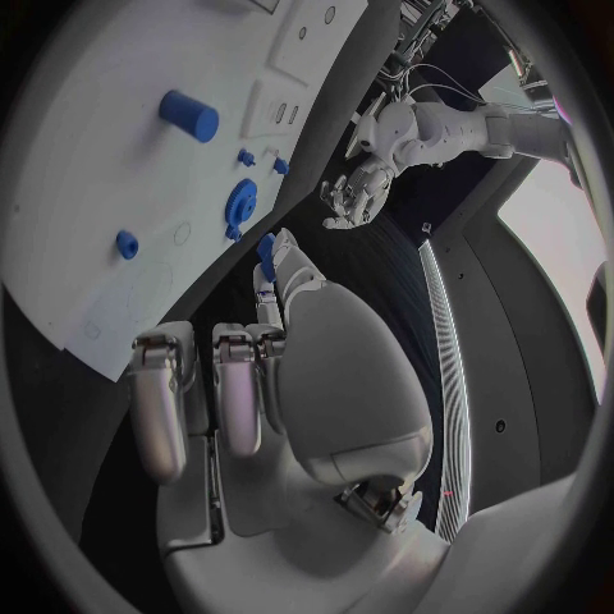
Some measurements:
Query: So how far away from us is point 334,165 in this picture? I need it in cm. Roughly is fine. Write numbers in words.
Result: Two hundred fifteen centimetres
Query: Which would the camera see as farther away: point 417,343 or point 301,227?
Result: Point 417,343
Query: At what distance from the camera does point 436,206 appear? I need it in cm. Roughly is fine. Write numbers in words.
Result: Two hundred twenty-nine centimetres
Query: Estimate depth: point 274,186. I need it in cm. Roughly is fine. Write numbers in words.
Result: Thirty-two centimetres
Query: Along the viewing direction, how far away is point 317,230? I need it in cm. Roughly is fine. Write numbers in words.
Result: One hundred twelve centimetres
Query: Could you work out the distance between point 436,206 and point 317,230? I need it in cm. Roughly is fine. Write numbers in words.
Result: Two hundred seventy-three centimetres
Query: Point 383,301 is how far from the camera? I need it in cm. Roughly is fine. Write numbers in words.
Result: One hundred twenty-two centimetres
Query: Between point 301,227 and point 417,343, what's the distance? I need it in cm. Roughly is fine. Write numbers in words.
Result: One hundred twenty-two centimetres
